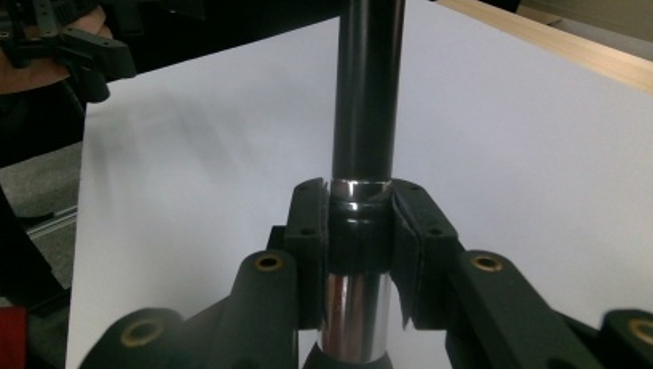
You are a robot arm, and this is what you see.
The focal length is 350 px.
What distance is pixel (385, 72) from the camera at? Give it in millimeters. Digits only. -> 77
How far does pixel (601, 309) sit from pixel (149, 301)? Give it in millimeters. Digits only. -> 271
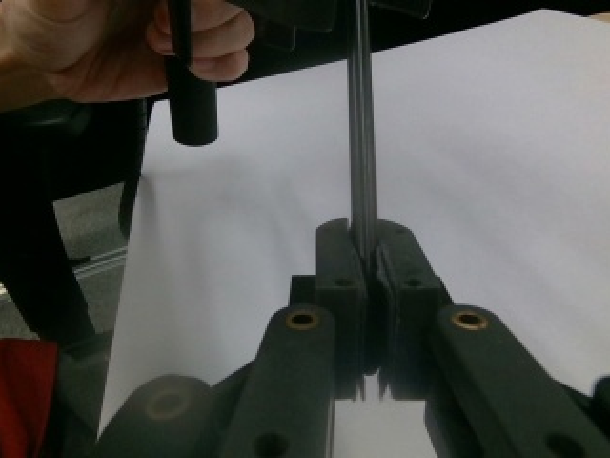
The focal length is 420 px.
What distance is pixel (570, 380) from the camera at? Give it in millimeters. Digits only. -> 158
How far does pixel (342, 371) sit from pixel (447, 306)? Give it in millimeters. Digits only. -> 22
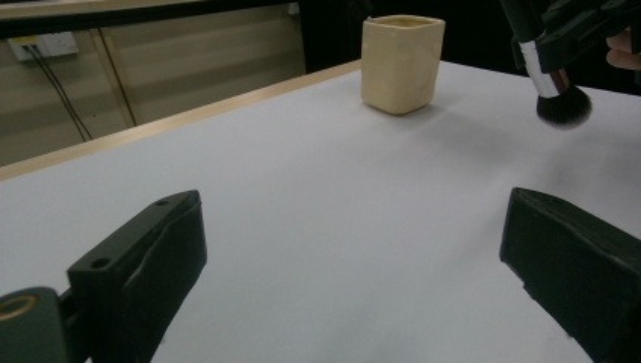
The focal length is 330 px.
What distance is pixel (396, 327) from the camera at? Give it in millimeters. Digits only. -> 189
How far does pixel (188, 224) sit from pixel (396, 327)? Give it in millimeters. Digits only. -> 149
